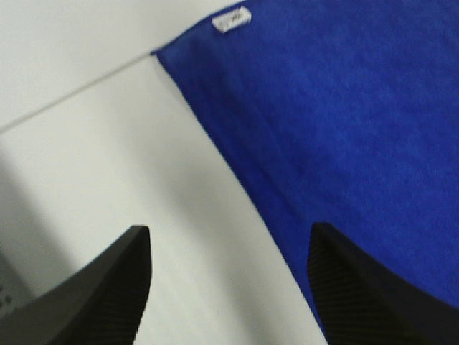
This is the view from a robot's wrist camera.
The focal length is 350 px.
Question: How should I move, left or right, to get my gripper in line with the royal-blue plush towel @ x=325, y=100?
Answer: right

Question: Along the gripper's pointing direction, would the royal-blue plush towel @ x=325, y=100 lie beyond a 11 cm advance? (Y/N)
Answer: Y

